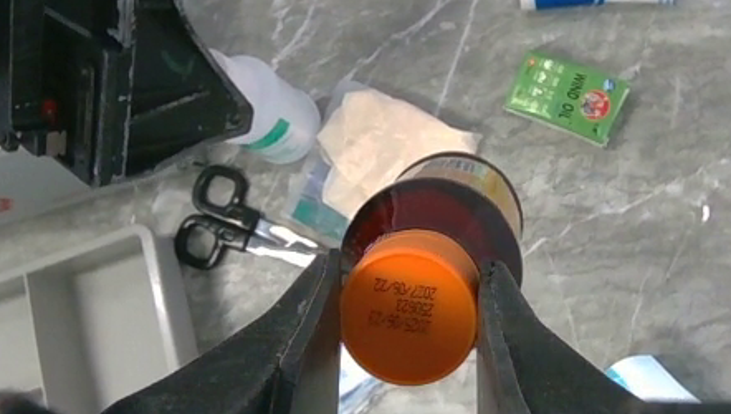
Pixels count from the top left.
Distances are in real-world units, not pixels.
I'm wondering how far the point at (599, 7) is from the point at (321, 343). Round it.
~34 cm
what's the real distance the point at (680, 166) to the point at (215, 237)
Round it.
~27 cm
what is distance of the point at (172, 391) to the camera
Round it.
~8 cm
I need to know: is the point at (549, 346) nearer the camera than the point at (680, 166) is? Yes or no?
yes
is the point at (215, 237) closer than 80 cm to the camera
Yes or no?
yes
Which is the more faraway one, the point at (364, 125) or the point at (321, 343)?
the point at (364, 125)
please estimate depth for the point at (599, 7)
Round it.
~38 cm
